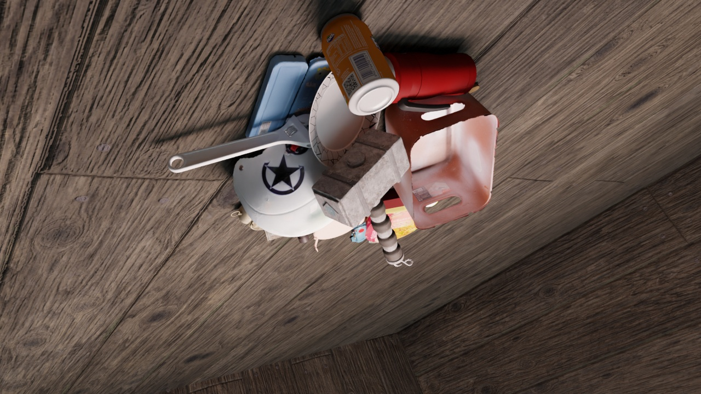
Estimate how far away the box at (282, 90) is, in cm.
86.8
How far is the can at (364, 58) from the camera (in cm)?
74.5
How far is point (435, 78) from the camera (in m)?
0.84
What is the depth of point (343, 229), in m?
1.24
